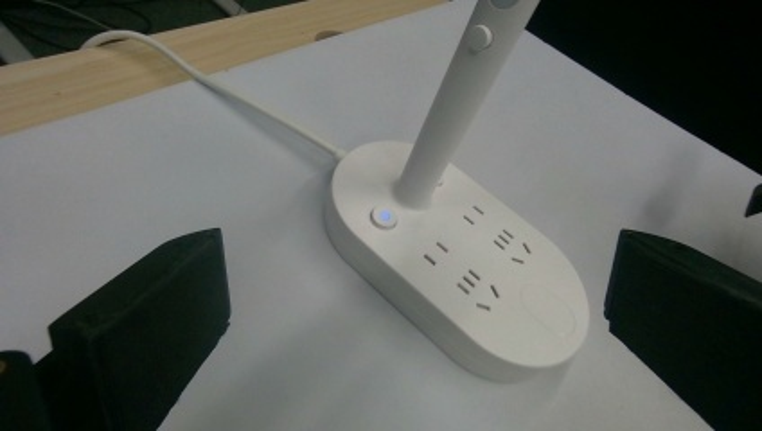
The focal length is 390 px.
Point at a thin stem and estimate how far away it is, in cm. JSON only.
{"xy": [450, 101], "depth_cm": 18.3}
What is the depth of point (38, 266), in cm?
19.5
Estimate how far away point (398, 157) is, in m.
0.266
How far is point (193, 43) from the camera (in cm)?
36.4
